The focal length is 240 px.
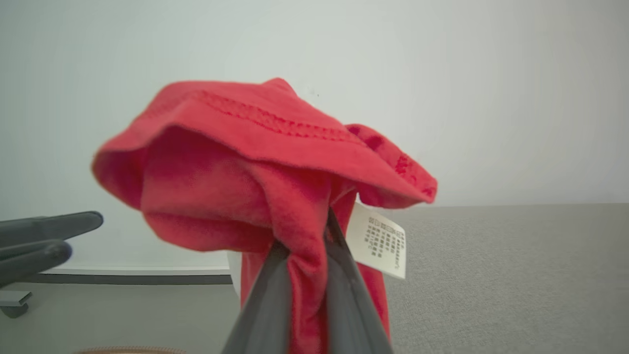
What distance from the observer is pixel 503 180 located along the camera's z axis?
0.683 metres

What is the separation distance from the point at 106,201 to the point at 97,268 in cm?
26.2

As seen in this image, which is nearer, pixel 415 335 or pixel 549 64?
pixel 415 335

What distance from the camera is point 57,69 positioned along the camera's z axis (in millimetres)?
548

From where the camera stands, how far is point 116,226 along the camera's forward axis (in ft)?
2.324

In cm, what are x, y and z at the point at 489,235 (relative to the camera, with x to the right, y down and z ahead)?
(30.3, 6.8, 39.6)

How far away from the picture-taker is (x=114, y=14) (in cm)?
51.1

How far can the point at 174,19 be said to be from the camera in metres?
0.522

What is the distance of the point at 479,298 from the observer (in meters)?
0.280

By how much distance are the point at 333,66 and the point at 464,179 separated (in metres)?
0.484

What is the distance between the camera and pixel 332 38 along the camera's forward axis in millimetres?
545

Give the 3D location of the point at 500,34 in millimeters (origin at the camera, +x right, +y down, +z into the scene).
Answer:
(456, -389, 541)

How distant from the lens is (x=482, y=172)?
0.674 metres

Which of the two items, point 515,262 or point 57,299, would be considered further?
point 57,299

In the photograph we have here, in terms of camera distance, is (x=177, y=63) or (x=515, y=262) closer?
(x=515, y=262)

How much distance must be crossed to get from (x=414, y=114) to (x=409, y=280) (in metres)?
0.453

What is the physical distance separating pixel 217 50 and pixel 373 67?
0.370 m

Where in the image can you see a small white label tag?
(377, 241)
